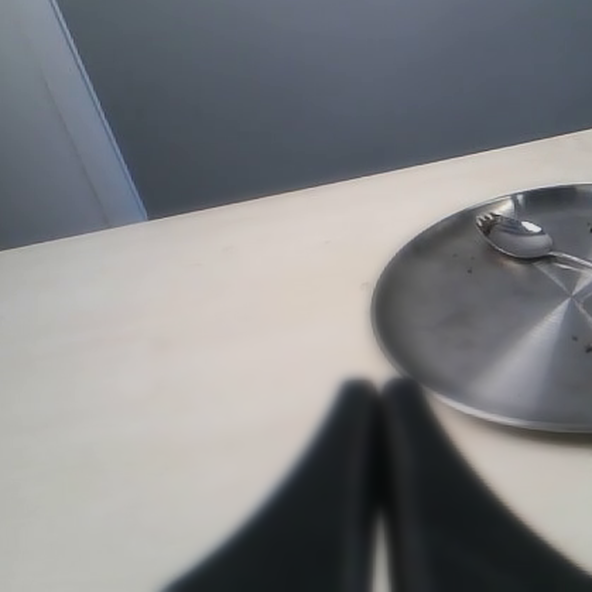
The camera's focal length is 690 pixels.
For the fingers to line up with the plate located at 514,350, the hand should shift 9 centimetres to the right.
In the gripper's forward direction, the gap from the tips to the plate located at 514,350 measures 28 centimetres.
